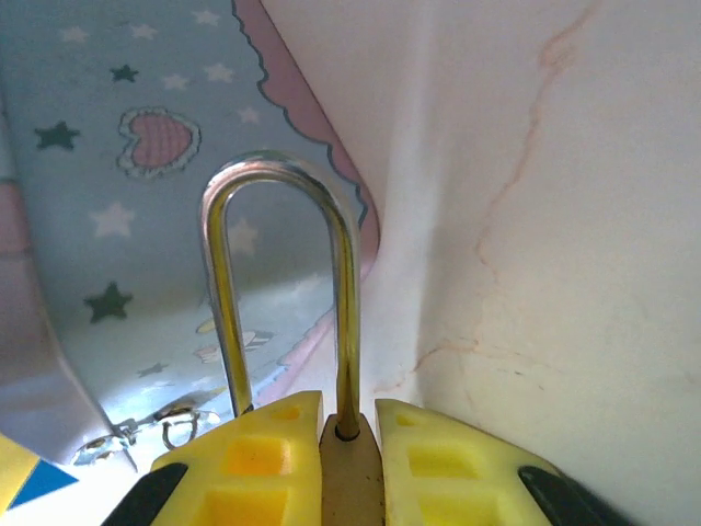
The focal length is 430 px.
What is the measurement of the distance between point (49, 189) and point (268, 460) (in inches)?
2.53

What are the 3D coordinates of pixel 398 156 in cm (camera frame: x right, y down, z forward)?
(0.9, -1.9, 7.9)

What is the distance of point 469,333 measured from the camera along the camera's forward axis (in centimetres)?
7.3

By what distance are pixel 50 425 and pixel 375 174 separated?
9.2 cm

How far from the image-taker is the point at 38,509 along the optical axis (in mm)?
580

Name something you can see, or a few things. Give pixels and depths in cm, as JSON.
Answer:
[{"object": "padlock", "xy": [348, 482], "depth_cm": 7.0}, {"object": "pale-blue cartoon-printed tin", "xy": [99, 208], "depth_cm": 8.1}]

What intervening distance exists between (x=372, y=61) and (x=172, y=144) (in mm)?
45

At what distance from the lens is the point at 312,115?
96 mm

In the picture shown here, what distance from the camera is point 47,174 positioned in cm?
8.1

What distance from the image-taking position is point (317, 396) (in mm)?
89

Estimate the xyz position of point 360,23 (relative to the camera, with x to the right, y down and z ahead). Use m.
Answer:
(0.003, -0.045, 0.081)

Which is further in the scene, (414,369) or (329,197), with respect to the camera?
(414,369)

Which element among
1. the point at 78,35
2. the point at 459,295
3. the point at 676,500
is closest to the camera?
the point at 676,500

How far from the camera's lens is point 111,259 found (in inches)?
3.12

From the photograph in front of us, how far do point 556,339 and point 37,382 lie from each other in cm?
9.4

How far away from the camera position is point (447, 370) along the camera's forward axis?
80 millimetres

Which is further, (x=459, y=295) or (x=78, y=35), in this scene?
(x=78, y=35)

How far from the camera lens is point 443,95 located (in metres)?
0.067
